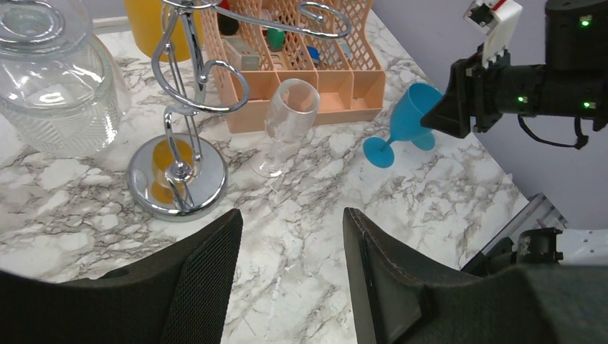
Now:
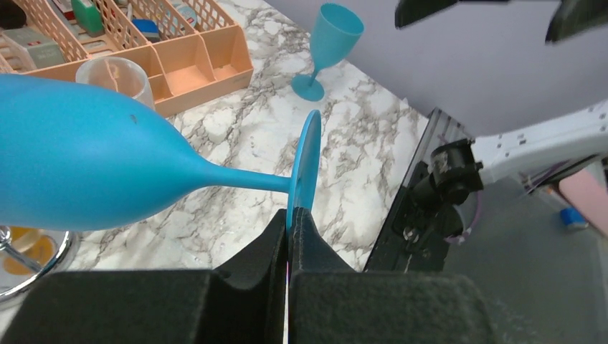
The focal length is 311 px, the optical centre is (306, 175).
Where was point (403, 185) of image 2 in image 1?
[481, 252]
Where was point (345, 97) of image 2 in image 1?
[452, 155]
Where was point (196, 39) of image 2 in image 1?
[348, 74]
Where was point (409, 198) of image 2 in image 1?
[484, 266]
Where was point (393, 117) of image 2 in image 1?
[492, 188]
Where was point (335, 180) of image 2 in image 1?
[420, 223]
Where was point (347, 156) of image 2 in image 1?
[437, 207]
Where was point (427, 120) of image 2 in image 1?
[527, 202]
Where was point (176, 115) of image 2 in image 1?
[311, 126]
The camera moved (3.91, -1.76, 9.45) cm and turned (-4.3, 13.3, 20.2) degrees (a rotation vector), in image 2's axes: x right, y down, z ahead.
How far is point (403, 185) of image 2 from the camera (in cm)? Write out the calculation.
In image 1: (481, 252)
Lens distortion: small
With the camera's turn undone = (481, 252) rotated by (4.3, -13.3, -20.2) degrees = (406, 176)
Shift in y = 176 − 185 = -9 px, too small to triangulate
Depth by eye ≈ 60.8 cm
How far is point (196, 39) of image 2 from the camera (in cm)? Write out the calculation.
In image 1: (348, 74)
Lens distortion: small
With the camera's turn undone = (348, 74) rotated by (4.3, -13.3, -20.2) degrees = (234, 51)
Shift in x = 234 − 196 = 38 px
Pixels from centre = 234 − 306 = -72 px
Depth = (focal length × move right − pixels from centre × move ahead) ÷ shift = (311 × 3.91 − (-72) × 9.45) ÷ 38 = (1216.01 − (-680.4)) ÷ 38 = 1896.41 ÷ 38 = 49.9 cm
